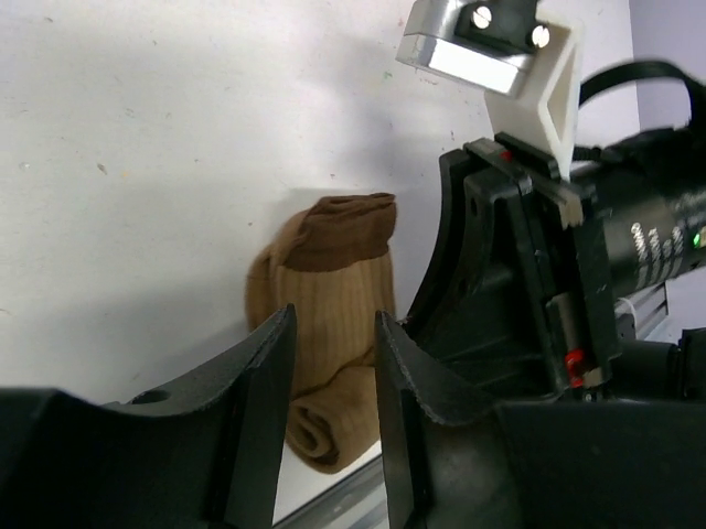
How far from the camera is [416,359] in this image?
0.320 ft

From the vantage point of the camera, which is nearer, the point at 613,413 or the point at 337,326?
the point at 613,413

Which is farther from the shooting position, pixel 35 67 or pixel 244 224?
pixel 244 224

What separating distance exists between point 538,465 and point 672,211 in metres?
0.163

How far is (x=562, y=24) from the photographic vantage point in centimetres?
13.3

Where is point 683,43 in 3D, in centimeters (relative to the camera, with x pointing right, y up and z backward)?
(44.6, 30.1, -57.5)

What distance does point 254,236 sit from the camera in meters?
0.196

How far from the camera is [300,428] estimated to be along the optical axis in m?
0.188

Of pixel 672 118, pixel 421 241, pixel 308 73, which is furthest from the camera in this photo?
pixel 672 118

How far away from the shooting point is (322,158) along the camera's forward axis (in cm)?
22.3

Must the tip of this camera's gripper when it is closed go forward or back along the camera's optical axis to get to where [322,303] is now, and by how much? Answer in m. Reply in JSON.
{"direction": "forward", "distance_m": 0.044}

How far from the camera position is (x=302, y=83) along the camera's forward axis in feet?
0.707

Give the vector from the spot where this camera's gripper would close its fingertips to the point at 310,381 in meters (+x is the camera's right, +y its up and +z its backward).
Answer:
(-0.012, -0.034, -0.045)

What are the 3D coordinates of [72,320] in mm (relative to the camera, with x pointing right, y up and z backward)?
(-97, -18, -148)

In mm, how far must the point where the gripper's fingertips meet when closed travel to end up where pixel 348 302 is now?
52

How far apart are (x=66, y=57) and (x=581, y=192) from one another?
178 millimetres

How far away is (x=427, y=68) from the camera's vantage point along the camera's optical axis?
141 mm

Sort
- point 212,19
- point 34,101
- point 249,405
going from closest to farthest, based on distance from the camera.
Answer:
point 249,405
point 34,101
point 212,19

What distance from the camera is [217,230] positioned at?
18.4cm

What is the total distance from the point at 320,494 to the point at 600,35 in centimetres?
57.3

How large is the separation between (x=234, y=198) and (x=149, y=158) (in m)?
0.038

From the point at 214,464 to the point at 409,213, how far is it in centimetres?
21.9

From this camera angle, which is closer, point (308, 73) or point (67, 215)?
point (67, 215)

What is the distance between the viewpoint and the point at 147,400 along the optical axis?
0.070 meters

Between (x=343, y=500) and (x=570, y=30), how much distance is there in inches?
9.02

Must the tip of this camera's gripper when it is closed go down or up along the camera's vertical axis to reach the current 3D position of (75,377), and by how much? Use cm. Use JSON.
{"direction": "down", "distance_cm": 2.1}

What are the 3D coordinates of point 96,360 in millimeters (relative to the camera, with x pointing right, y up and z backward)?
(-91, -33, -153)
